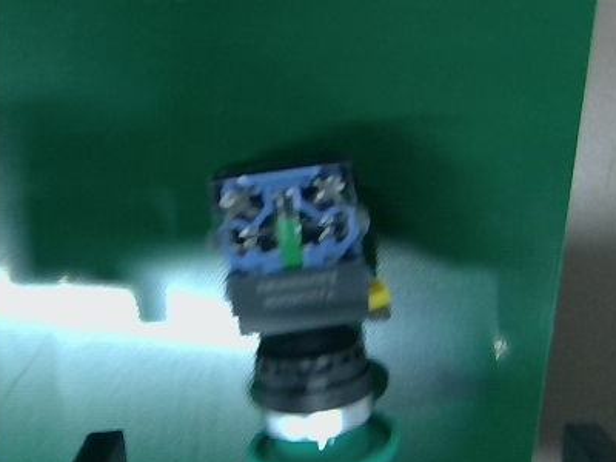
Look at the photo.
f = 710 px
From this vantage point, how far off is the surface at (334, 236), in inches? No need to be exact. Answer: 7 in
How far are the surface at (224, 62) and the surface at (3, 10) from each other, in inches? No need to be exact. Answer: 2 in
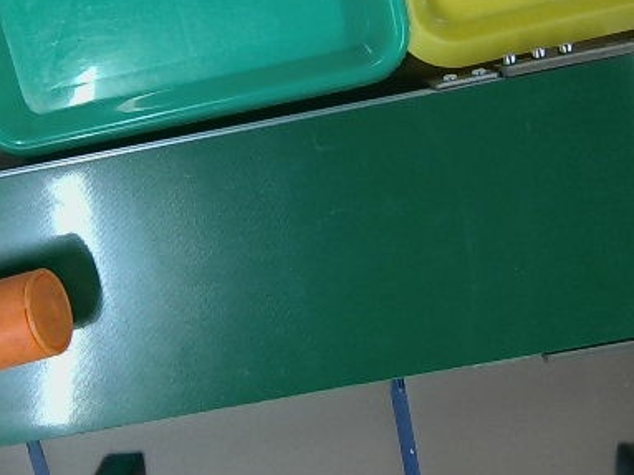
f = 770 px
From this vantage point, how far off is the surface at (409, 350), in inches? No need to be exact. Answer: 17 in
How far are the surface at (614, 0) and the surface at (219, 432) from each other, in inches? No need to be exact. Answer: 14 in
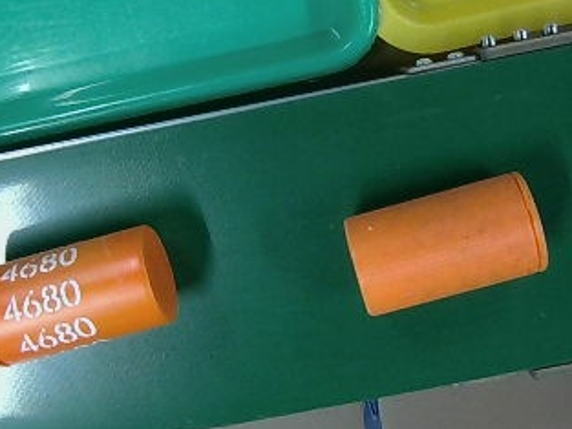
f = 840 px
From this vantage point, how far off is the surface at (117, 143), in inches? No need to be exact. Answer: 16 in
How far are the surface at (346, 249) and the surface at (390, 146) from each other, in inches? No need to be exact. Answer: 2 in
